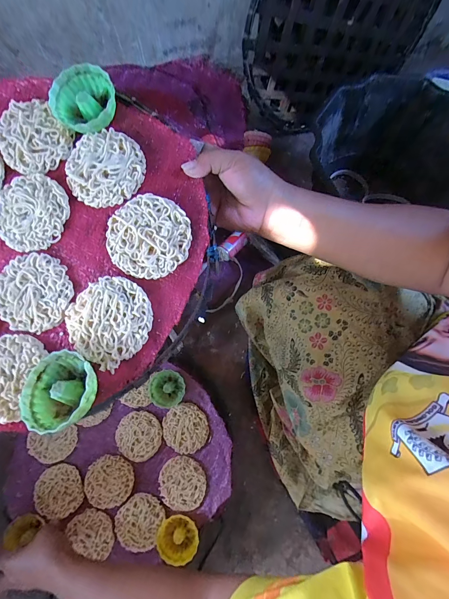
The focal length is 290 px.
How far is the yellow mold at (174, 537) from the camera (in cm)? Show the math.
Endpoints: (177, 514), (177, 567)
Physical span ≈ 7.9 cm
Span in the image = 567 - 514 = 53 px
Distance = focal length × physical span / span in the image = 290 × 7.9 / 53 = 43.2 cm
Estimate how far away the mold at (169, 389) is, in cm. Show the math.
Endpoints: (166, 369), (166, 409)
Physical span ≈ 6.9 cm
Span in the image = 409 - 369 = 40 px
Distance = focal length × physical span / span in the image = 290 × 6.9 / 40 = 50.0 cm
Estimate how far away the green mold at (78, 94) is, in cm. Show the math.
Endpoints: (84, 63), (84, 134)
Physical span ≈ 6.7 cm
Span in the image = 134 - 63 = 71 px
Distance = focal length × physical span / span in the image = 290 × 6.7 / 71 = 27.4 cm
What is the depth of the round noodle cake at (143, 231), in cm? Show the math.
Endpoints: (149, 193), (149, 280)
Physical span ≈ 7.9 cm
Span in the image = 280 - 193 = 87 px
Distance = focal length × physical span / span in the image = 290 × 7.9 / 87 = 26.3 cm
